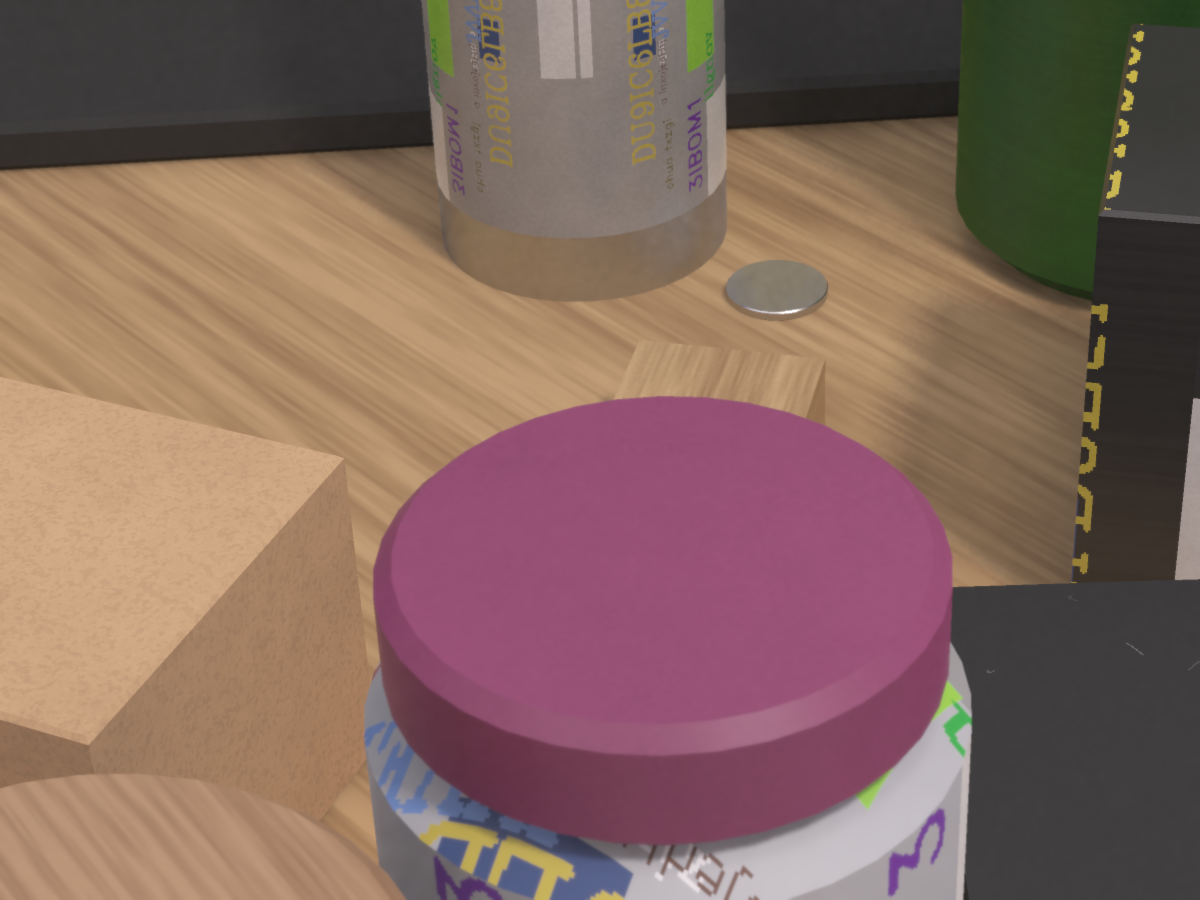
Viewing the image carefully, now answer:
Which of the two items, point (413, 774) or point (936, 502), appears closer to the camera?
point (413, 774)

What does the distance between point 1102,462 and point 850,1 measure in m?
0.222

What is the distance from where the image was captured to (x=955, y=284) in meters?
0.551

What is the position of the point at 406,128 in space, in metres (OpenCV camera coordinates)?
(-0.043, -0.072, 0.603)

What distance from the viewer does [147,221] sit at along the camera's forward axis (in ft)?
1.921

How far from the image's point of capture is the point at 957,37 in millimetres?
615

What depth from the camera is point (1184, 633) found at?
36.5 centimetres

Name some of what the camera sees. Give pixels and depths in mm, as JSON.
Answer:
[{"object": "jar", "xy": [668, 667], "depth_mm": 254}]

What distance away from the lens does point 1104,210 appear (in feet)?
1.359

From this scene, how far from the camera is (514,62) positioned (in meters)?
0.523

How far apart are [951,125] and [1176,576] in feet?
0.602

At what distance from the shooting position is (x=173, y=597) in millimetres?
380

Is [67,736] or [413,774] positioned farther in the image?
[67,736]

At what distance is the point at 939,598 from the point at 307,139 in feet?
1.196

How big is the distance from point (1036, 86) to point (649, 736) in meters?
0.299

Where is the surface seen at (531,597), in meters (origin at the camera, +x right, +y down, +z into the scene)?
(-0.007, 0.014, 0.263)

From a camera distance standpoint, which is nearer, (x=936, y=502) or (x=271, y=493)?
(x=271, y=493)

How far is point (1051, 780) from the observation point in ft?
1.122
